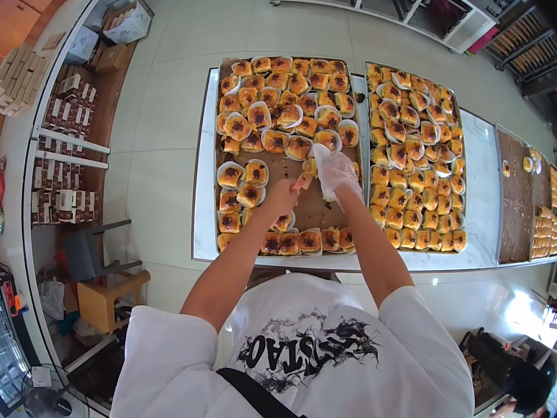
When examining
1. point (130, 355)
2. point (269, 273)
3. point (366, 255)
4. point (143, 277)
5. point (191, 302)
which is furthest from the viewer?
point (143, 277)

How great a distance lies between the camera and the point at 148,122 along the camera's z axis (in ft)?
4.68

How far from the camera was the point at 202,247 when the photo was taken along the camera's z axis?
1.977 feet

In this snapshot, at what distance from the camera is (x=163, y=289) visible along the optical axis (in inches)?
56.41

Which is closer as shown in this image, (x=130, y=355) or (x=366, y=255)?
(x=130, y=355)

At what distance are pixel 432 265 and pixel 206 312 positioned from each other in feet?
2.22

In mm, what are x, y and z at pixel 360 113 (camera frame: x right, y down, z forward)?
(253, -293, 618)

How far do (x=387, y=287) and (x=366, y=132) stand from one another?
17.67 inches

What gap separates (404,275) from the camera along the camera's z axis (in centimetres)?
33.8

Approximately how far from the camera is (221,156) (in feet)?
1.98

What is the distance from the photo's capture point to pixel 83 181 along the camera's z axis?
4.515 feet

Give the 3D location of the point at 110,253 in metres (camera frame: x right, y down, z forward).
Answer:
(-1.341, 0.337, 1.421)

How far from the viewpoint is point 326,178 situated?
50.2 centimetres

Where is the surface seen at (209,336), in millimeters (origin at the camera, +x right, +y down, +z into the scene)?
(-94, 177, 267)

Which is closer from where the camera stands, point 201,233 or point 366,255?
point 366,255

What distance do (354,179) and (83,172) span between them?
2.04m

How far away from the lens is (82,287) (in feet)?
2.89

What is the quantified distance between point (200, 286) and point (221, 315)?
0.06 m

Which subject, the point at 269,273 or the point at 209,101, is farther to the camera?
the point at 269,273

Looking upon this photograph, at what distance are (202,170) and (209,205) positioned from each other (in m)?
0.10

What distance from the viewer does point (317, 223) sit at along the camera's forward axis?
608 mm

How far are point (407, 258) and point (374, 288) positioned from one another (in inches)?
13.69

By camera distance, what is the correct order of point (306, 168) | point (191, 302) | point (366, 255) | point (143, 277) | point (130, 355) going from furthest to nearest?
point (143, 277) > point (306, 168) > point (366, 255) > point (191, 302) > point (130, 355)
